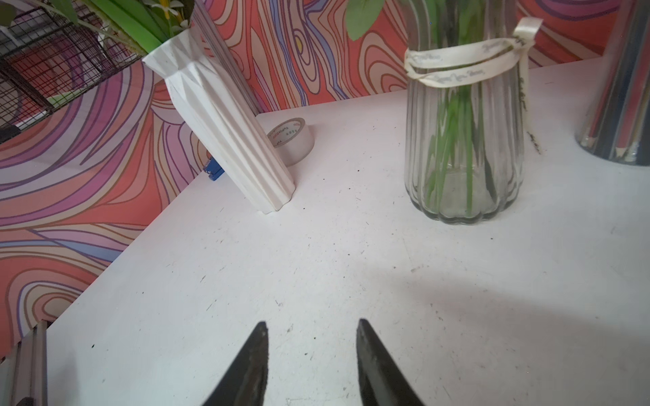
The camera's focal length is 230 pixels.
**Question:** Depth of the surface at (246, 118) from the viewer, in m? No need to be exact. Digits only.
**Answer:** 0.31

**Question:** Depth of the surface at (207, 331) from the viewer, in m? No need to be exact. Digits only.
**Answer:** 0.28

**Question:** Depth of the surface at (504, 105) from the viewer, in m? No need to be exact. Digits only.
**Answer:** 0.18

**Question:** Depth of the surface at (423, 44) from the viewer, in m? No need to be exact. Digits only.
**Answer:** 0.16

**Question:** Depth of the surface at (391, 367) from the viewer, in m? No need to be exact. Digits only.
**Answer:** 0.07

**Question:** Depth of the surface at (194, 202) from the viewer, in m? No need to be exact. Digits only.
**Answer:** 0.54

